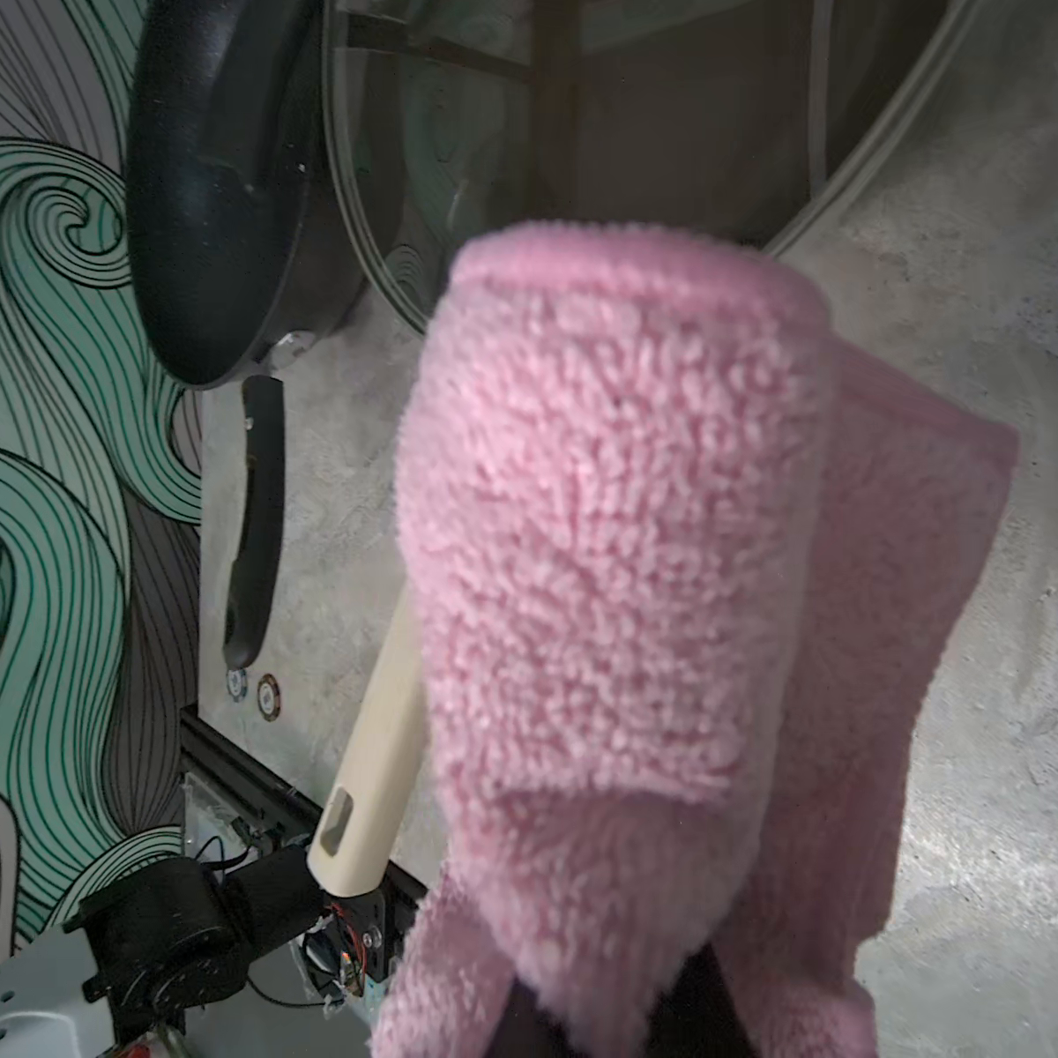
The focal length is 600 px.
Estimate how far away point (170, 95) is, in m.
0.487
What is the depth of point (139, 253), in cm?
48.9
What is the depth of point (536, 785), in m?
0.063
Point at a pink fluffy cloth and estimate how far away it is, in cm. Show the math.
Location: (701, 509)
Edge pixels: (683, 961), (715, 244)
Apparent size = √((715 − 683)² + (961 − 244)²) = 718 px
Physical size ≈ 6.8 cm
Distance from the camera = focal length × physical size ÷ apparent size = 600 × 6.8 ÷ 718 = 5.7 cm
